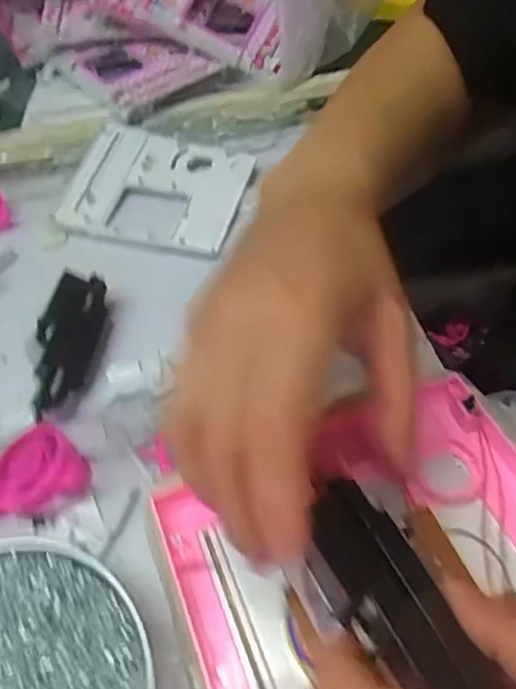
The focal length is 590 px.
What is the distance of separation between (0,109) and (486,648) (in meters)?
0.595

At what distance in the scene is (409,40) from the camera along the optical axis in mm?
343

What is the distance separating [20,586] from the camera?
10.81 inches

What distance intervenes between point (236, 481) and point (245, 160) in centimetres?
33.7

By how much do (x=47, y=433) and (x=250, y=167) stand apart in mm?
267

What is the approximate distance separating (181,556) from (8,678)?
9.1 cm

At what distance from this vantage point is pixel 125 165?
0.476 metres

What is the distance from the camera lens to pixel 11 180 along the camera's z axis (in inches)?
19.87

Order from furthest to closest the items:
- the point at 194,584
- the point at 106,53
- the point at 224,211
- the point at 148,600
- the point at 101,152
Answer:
the point at 106,53 > the point at 101,152 > the point at 224,211 > the point at 148,600 > the point at 194,584

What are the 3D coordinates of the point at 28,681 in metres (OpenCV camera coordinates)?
(-0.099, 0.145, 0.256)

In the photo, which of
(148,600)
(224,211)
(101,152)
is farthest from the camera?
(101,152)

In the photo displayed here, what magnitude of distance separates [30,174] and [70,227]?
93 millimetres

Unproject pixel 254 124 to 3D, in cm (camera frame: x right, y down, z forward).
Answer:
(-0.3, -19.5, 52.1)

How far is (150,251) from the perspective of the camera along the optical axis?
0.432 meters

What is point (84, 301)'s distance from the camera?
1.255 ft

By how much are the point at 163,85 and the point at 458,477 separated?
42.9cm

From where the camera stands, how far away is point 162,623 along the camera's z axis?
0.908 feet

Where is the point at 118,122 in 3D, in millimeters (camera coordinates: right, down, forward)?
(-121, -194, 513)

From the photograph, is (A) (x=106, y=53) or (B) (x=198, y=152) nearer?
(B) (x=198, y=152)

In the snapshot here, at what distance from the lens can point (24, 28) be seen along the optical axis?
1.983 feet

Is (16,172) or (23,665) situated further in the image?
(16,172)

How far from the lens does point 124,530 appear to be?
0.306m

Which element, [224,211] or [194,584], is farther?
[224,211]
